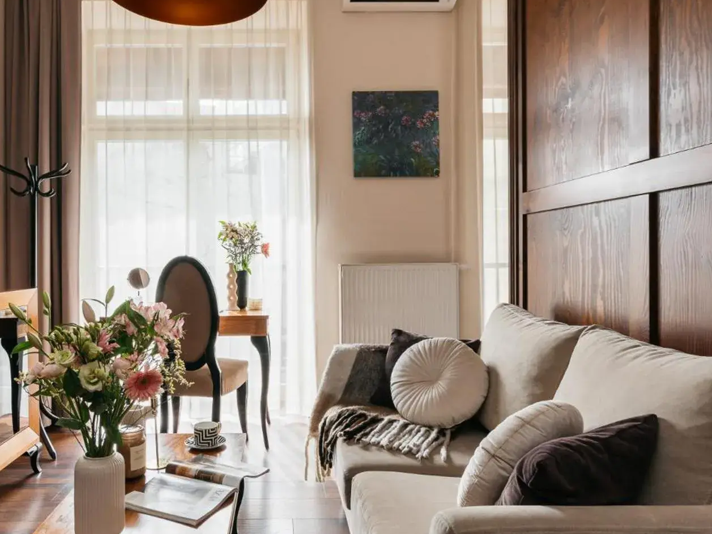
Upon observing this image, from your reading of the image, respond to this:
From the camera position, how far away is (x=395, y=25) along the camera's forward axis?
3997 mm

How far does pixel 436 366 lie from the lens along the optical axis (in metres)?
2.22

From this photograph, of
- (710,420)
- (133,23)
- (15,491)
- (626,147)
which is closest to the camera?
(710,420)

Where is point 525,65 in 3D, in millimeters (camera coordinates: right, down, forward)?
(700, -849, 2682)

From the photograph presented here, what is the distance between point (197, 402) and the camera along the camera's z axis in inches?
150

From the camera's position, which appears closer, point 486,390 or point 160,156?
point 486,390

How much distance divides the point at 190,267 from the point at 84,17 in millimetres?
1954

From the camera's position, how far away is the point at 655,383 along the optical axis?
1.39m

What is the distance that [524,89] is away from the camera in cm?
270

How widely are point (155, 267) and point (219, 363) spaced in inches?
38.1

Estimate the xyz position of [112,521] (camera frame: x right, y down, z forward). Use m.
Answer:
(-0.54, 0.57, 1.32)

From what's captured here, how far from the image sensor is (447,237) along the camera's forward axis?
407cm

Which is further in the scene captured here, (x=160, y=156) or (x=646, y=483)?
(x=160, y=156)

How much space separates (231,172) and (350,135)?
2.63ft

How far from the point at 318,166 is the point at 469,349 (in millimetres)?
2026

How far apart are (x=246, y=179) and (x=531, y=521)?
3095mm

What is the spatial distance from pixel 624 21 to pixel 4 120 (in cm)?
341

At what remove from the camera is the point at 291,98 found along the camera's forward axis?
388 cm

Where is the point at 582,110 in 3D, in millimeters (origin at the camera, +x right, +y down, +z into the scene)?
(768, -541, 2230)

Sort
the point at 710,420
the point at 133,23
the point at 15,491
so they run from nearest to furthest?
1. the point at 710,420
2. the point at 15,491
3. the point at 133,23

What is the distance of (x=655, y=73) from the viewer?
1847 mm

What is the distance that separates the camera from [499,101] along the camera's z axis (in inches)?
159

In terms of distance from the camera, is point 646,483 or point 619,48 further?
point 619,48
